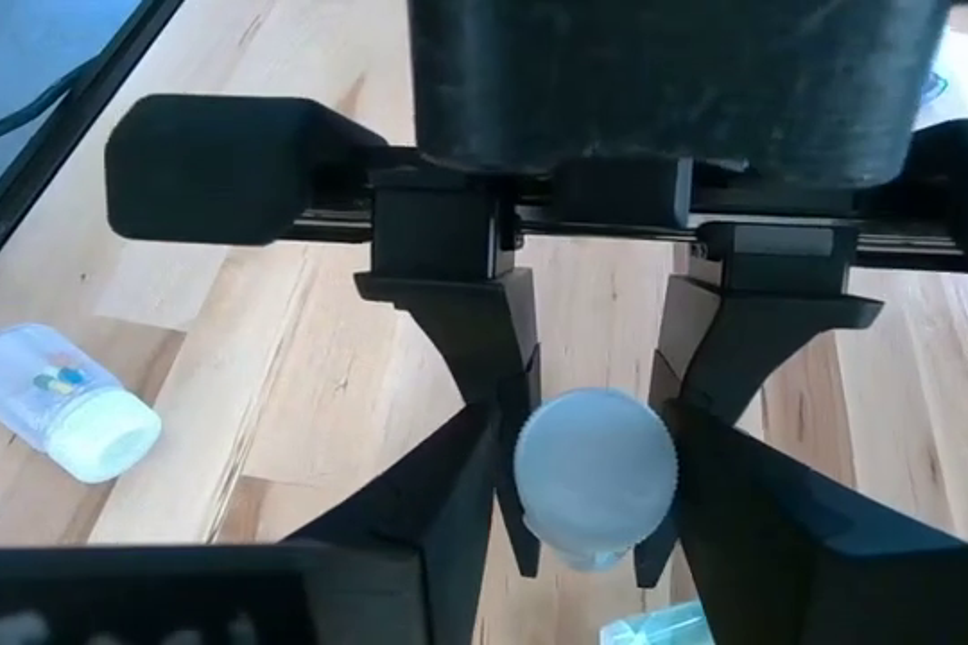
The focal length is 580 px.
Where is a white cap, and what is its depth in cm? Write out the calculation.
Position in the image: (597, 468)
Opposite edges: (533, 533), (653, 412)
Apparent size = √((653 − 533)² + (533 − 412)²) = 170 px
Physical size ≈ 2.8 cm
Depth = focal length × physical size ÷ apparent size = 580 × 2.8 ÷ 170 = 9.6 cm
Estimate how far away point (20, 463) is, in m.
0.219
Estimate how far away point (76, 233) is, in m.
0.269
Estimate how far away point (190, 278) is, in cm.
26.6
